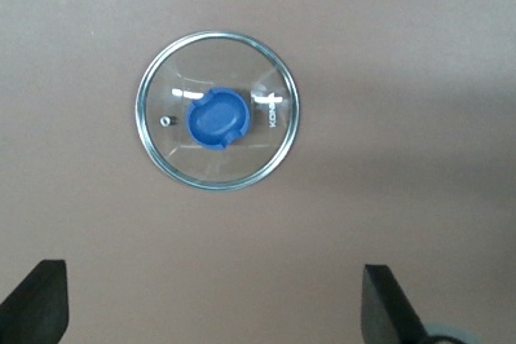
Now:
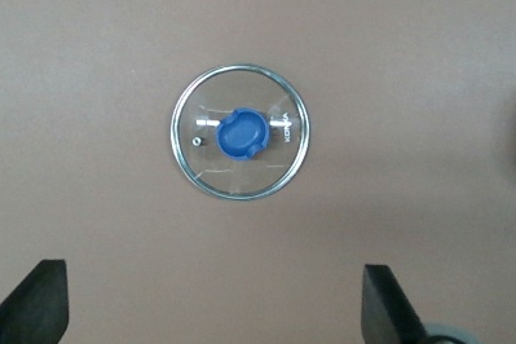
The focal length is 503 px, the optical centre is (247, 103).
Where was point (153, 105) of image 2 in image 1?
[116, 75]
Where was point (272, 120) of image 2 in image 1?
[256, 98]
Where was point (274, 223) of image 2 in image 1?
[253, 216]
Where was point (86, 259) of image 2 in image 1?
[35, 246]
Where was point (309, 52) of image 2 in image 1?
[306, 20]
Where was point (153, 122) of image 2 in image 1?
[115, 94]
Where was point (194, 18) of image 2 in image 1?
out of view
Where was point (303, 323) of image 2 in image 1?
[279, 327]
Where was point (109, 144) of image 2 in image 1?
[63, 118]
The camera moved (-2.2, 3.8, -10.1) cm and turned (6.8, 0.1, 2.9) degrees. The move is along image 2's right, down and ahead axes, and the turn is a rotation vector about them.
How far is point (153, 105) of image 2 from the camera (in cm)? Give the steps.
In image 1: (116, 75)
Lens distortion: small
Corrected for the turn = (116, 75) rotated by (-6.8, -0.1, -2.9) degrees = (115, 141)
Parallax in x = 115 - 153 = -38 px
Pixels from centre = 115 - 247 = -132 px
Depth = (focal length · move right - pixels from centre · move ahead) / parallax = (503 · (-2.2) - (-132) · (-10.1)) / (-38) = (-1106.6 - 1333.2) / (-38) = -2439.8 / (-38) = 64.2 cm
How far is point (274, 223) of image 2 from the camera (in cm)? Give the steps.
In image 1: (253, 216)
Lens distortion: small
Corrected for the turn = (253, 216) rotated by (-6.8, -0.1, -2.9) degrees = (260, 280)
Parallax in y = 280 - 223 = 57 px
Pixels from centre = 280 - 103 = 177 px
Depth = (focal length · move down - pixels from centre · move ahead) / parallax = (503 · 3.8 - 177 · (-10.1)) / 57 = (1911.4 - (-1787.7)) / 57 = 3699.1 / 57 = 64.9 cm
